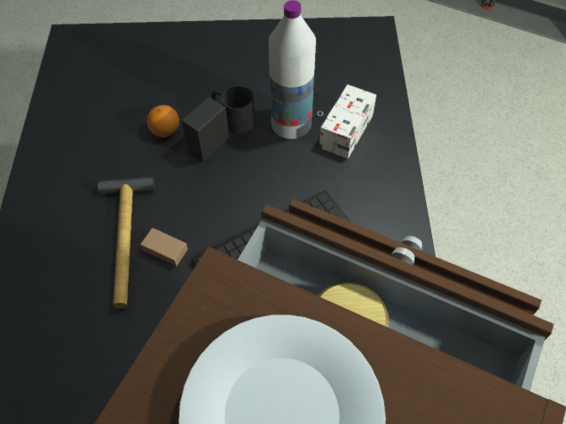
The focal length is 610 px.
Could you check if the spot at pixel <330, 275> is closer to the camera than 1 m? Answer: Yes
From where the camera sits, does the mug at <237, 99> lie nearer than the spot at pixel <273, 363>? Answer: No
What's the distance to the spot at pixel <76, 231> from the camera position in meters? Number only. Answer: 1.179
